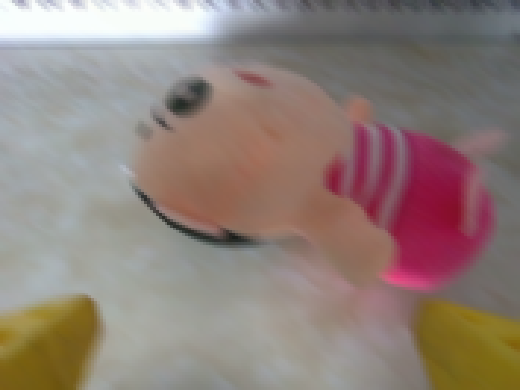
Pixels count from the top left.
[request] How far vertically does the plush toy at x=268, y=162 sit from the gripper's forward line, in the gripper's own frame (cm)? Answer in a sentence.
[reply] In the eye-in-hand camera, the up/down gap between the gripper's aim and the plush toy at x=268, y=162 is 2.7 centimetres up.
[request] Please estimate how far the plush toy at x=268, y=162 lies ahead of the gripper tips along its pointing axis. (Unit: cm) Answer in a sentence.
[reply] Depth-wise, along the approach, the plush toy at x=268, y=162 lies in front of the fingers by 5.4 centimetres.
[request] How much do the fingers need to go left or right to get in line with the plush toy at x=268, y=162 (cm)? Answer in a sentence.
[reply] The arm's lateral step to align the jaws with the plush toy at x=268, y=162 is 0.4 centimetres to the right.
